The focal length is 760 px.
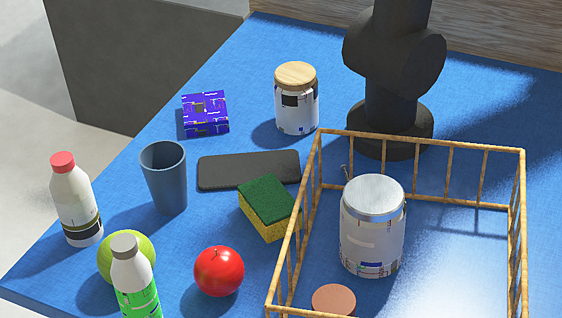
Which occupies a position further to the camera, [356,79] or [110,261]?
[356,79]

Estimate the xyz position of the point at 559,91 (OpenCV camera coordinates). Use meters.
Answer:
(0.465, -0.113, 1.275)

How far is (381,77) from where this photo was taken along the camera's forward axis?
3.536 feet

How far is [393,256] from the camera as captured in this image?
0.97 meters

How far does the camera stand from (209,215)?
3.590 ft

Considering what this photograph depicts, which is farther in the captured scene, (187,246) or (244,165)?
(244,165)

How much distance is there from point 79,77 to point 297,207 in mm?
1548

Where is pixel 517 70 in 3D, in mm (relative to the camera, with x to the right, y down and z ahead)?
(412, -154, 1326)

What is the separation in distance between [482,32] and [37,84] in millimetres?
1770

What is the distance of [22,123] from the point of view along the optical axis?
8.111 feet

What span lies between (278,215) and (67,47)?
143.0 centimetres

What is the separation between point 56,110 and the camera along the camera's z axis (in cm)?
251.5

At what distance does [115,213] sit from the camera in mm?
1107

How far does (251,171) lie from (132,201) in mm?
181

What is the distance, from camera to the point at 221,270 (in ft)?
3.10

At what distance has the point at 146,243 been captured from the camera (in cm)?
98.0

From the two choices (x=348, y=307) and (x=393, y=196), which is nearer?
(x=348, y=307)

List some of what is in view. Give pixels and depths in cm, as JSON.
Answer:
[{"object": "sponge", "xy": [268, 207], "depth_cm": 104.4}, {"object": "bottle", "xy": [133, 279], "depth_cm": 86.7}, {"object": "box", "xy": [205, 113], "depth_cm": 123.3}, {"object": "phone", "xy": [247, 169], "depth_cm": 115.3}]
